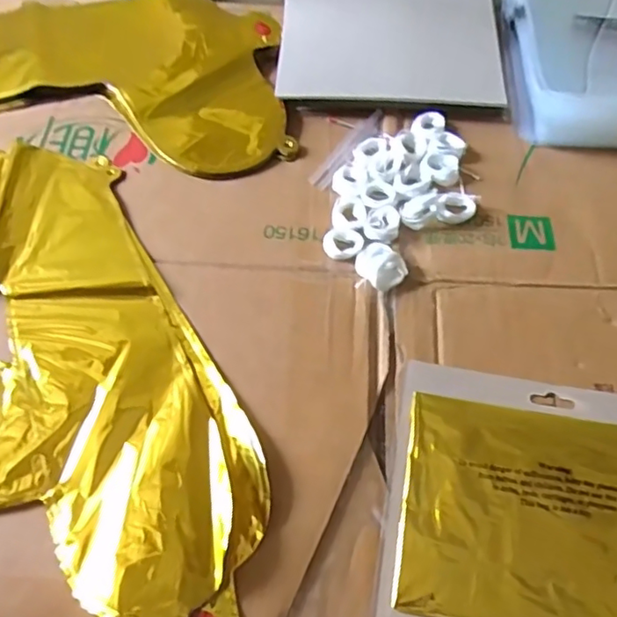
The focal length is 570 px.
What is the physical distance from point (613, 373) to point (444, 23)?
0.36 m

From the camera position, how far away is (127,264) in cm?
42.8

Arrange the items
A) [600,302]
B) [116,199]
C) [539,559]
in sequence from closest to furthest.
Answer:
1. [539,559]
2. [600,302]
3. [116,199]

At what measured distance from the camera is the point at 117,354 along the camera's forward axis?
38.2 cm

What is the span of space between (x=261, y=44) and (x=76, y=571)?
1.533ft

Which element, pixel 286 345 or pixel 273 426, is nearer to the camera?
pixel 273 426

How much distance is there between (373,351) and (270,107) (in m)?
0.24

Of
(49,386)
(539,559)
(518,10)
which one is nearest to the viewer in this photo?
(539,559)

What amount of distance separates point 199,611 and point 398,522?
12.4 centimetres

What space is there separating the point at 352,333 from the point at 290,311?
0.156 ft

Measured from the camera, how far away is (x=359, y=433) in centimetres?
36.1

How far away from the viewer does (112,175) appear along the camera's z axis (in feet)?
1.58

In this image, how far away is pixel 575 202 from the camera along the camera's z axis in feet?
1.52

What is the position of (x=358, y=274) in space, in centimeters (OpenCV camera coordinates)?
(3.6, -2.3, 42.5)

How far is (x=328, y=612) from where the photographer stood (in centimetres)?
31.0

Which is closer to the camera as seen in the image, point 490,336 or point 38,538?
point 38,538

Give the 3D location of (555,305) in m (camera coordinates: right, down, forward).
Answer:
(0.177, -0.001, 0.413)

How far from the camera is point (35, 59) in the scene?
0.56 meters

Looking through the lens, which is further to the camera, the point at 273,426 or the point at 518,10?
the point at 518,10

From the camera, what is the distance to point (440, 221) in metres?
0.45

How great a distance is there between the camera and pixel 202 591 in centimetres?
30.2

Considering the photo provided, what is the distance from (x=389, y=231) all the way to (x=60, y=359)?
0.825 ft

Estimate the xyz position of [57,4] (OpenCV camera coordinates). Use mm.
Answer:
(-249, -298, 608)
